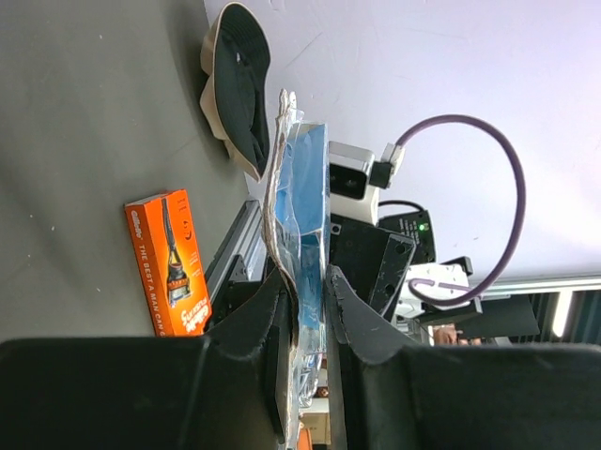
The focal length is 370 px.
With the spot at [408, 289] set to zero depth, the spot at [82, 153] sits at -17.6 centimetres.
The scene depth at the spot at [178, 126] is 51.2 centimetres.
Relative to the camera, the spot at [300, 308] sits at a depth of 13.5 centimetres.
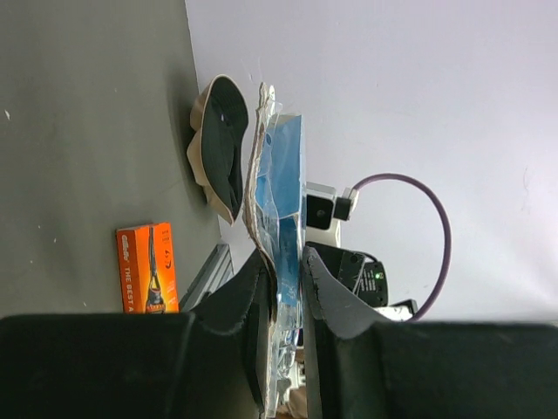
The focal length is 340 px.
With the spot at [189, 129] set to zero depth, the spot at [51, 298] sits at -38.1 centimetres.
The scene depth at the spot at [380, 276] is 40.3 centimetres.
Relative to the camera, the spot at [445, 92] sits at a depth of 75.0 centimetres.
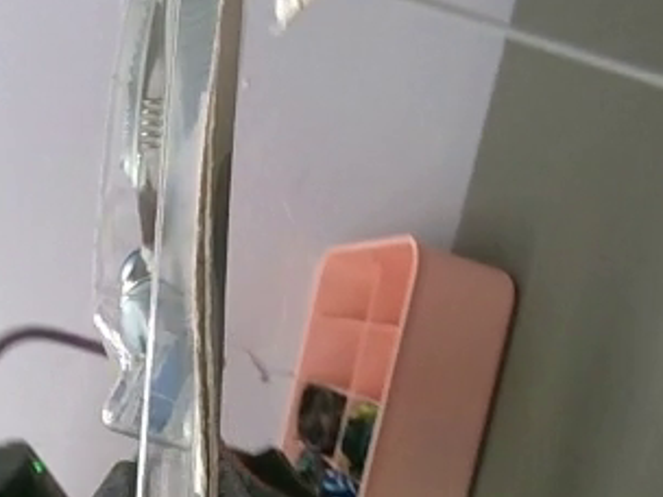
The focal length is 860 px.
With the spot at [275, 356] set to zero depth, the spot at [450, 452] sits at -20.4 centimetres.
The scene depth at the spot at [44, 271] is 74.1 centimetres.
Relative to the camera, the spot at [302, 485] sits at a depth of 45.0 centimetres.
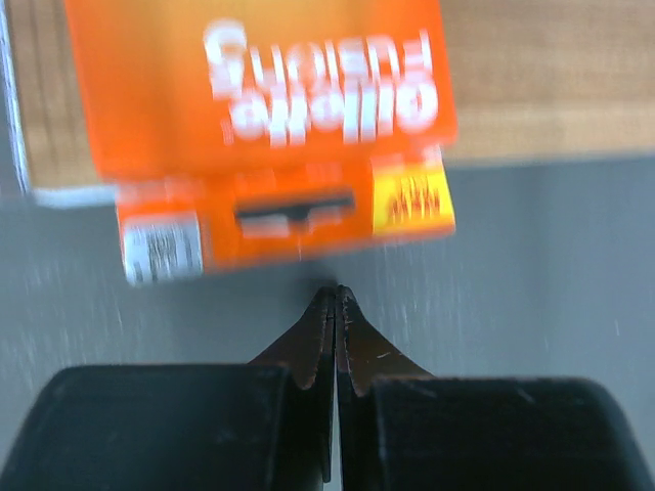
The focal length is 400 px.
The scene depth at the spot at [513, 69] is 14.5 centimetres.
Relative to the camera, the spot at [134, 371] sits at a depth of 3.5 centimetres.
